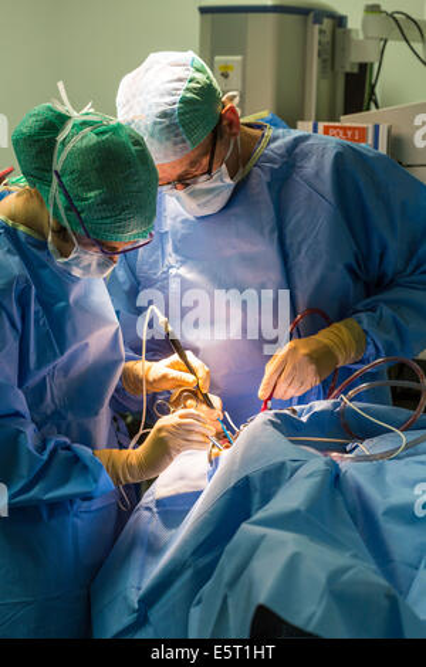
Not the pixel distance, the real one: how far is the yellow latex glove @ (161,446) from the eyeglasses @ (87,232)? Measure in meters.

0.40

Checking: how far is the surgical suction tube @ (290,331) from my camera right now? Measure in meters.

1.92

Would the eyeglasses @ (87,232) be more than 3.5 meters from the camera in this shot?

No.

